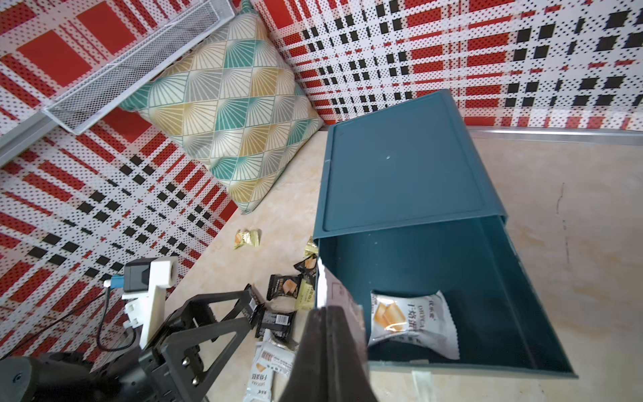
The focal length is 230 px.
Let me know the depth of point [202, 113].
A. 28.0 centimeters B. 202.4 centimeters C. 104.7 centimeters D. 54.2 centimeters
D
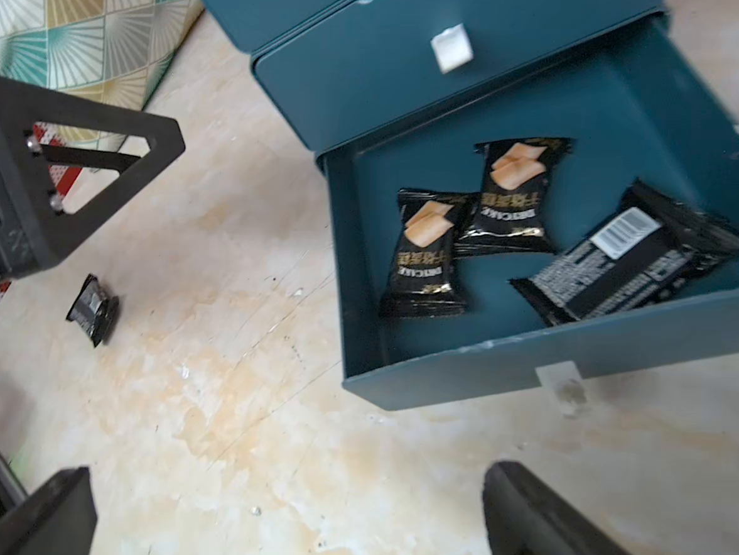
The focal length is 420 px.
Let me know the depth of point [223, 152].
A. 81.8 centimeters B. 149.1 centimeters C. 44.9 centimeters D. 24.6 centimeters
C
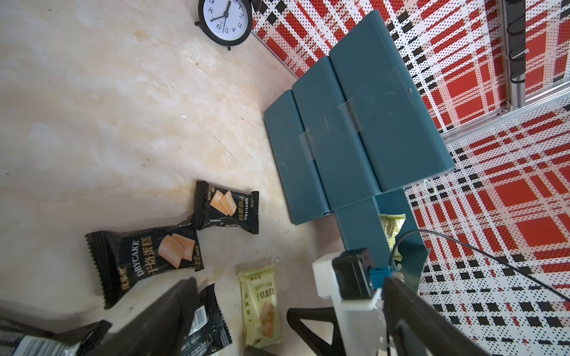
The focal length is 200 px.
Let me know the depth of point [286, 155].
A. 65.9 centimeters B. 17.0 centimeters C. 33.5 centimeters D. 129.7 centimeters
C
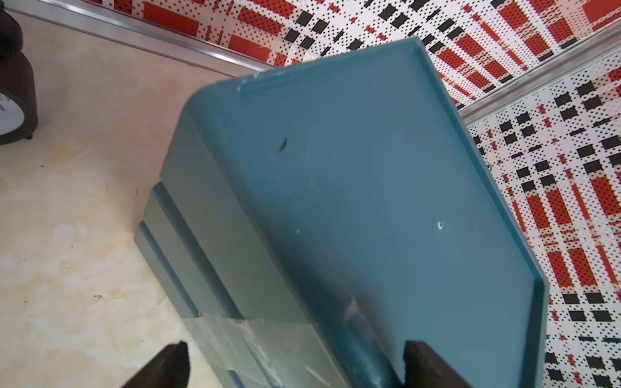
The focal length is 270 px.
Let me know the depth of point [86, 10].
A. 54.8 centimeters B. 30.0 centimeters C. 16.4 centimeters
B
